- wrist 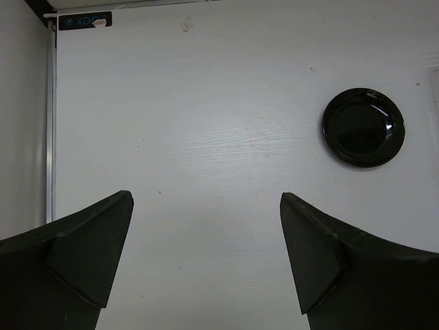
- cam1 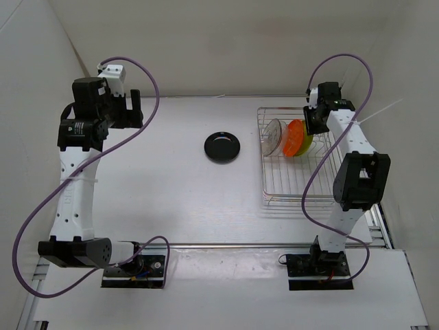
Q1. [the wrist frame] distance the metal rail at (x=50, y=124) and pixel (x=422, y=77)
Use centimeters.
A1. 73.5 centimetres

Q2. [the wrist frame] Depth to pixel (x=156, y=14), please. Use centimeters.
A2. 54.8 centimetres

